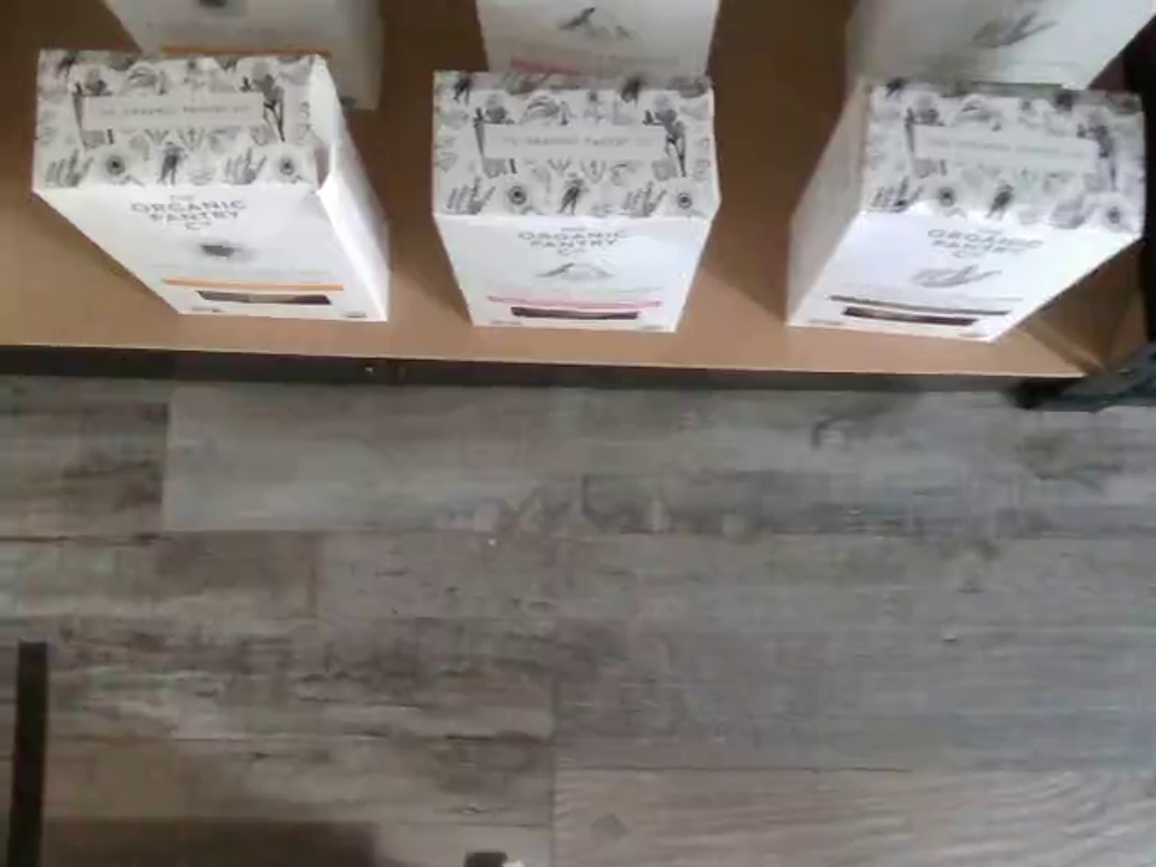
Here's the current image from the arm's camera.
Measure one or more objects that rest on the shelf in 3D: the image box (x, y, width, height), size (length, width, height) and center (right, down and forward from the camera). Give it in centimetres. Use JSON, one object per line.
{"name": "white cardboard box", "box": [33, 51, 355, 269], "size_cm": [12.6, 6.5, 19.1], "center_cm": [-16.6, -11.0, 55.4]}
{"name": "white cardboard box", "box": [789, 81, 356, 259], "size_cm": [12.5, 6.2, 18.7], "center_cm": [17.8, -10.0, 55.2]}
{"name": "white cardboard box", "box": [434, 72, 287, 260], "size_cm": [12.0, 6.4, 18.7], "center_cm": [-0.1, -10.2, 55.3]}

